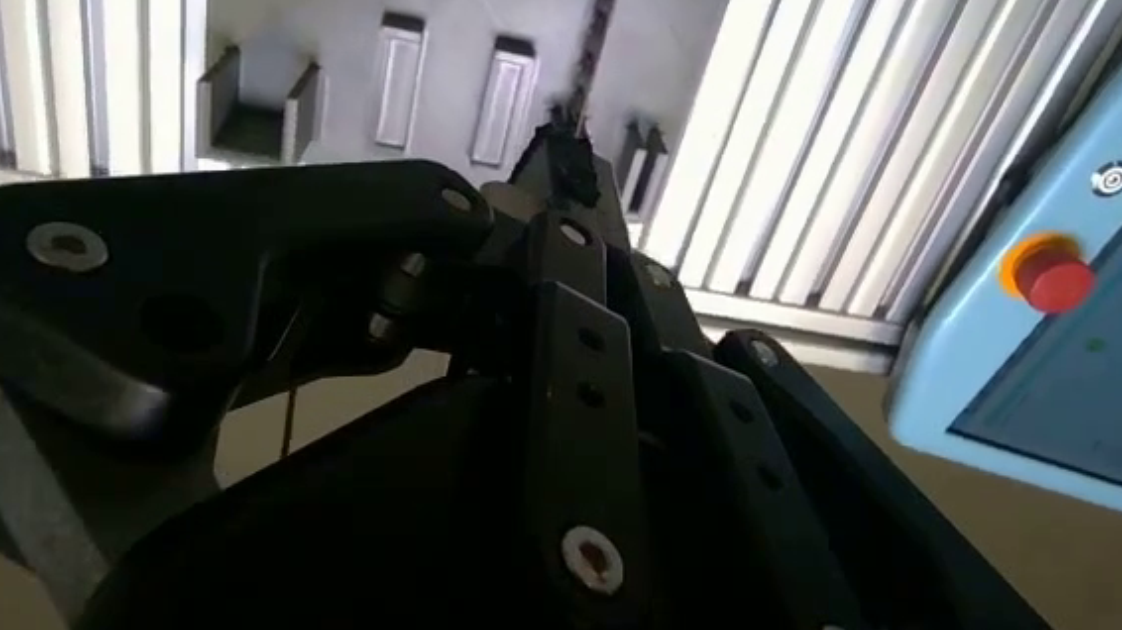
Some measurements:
Wider than 1.7 in? I mean the red stop button. Write 1 for yes and 0 for no.
0
How far into the scene is the red stop button, counting from the camera? Round it.
14 in.
